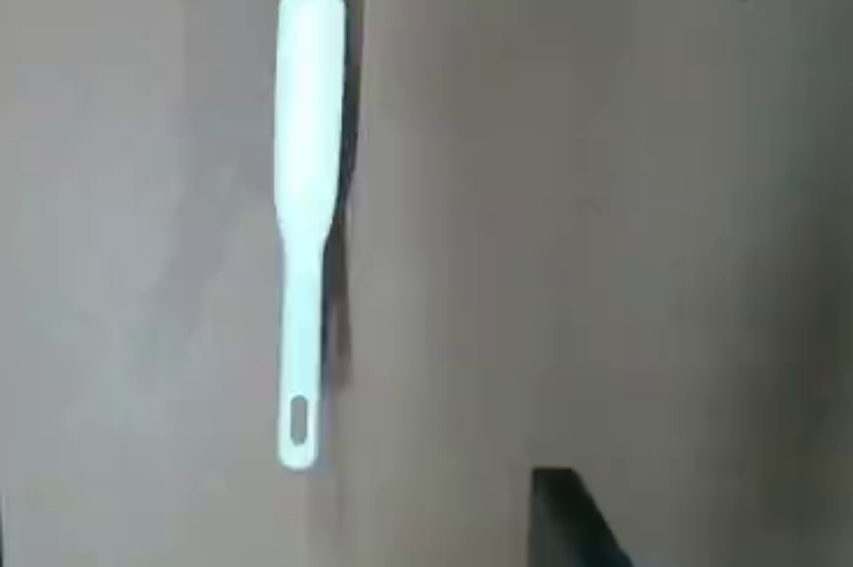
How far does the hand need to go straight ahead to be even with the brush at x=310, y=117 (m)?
0.381 m.
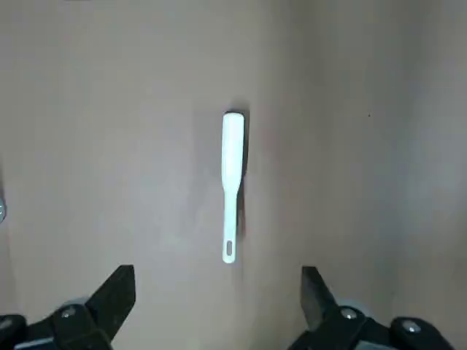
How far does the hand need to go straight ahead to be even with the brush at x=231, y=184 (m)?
0.385 m.
